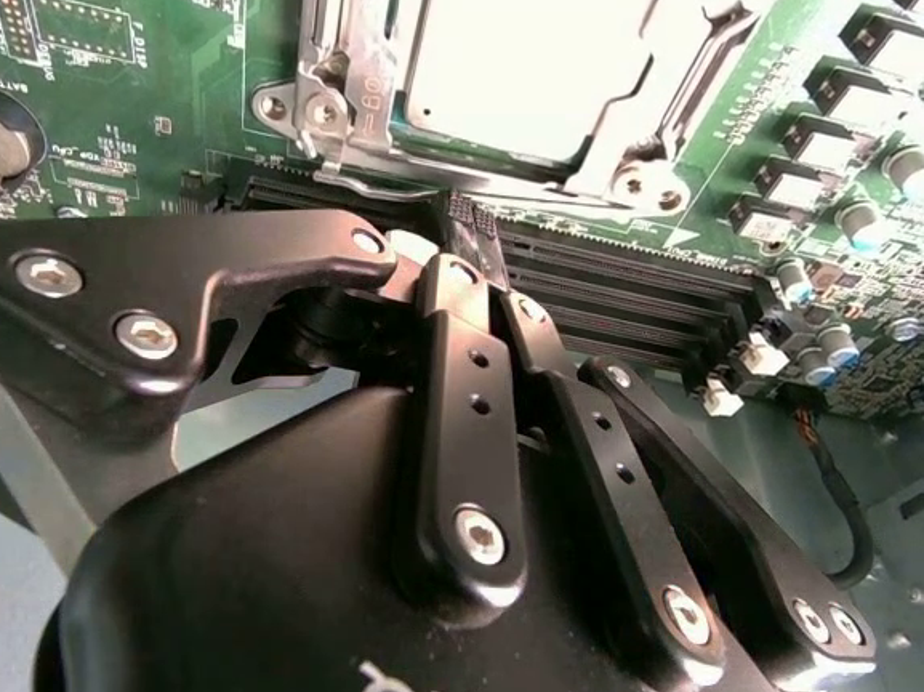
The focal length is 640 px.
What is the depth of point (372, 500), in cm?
7.6
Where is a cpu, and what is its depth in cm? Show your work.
Pixel: (516, 56)
Edge pixels: (421, 34), (643, 65)
Apparent size = √((643 − 421)² + (65 − 34)²) = 224 px
Actual size ≈ 4.3 cm
Depth = focal length × actual size / apparent size = 640 × 4.3 / 224 = 12.3 cm
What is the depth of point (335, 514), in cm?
7.2
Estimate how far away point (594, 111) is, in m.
0.130
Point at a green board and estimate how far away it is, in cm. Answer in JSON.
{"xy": [109, 56], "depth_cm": 13.7}
